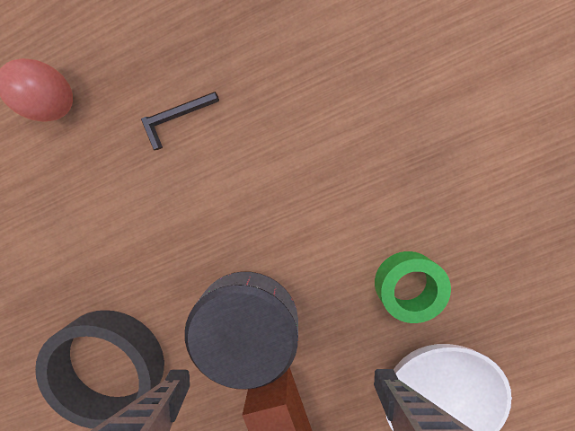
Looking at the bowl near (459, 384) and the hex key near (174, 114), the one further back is the bowl.
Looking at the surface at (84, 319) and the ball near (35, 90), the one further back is the surface at (84, 319).
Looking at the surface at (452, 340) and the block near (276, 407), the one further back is the surface at (452, 340).
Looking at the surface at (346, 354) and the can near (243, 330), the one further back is the surface at (346, 354).
